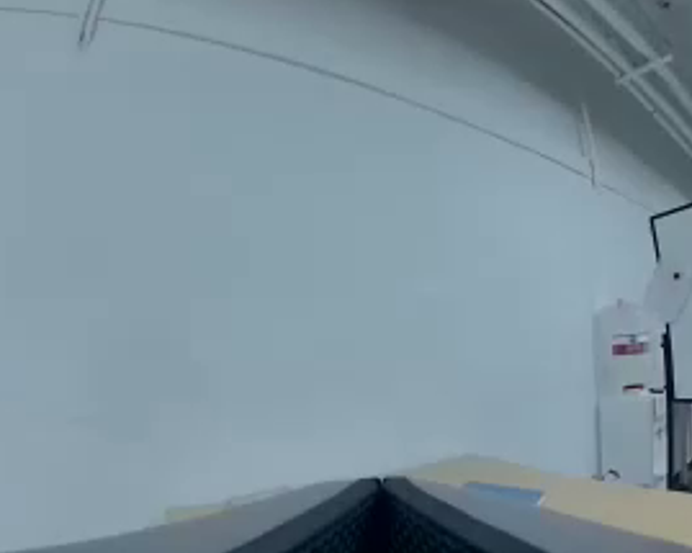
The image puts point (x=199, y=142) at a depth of 1005 mm.
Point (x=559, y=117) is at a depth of 1898 mm.
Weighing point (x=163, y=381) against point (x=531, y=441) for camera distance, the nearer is point (x=163, y=381).
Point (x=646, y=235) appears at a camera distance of 2241 mm.
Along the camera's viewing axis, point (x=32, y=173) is 802 mm out.
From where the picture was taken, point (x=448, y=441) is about 1174 mm away.
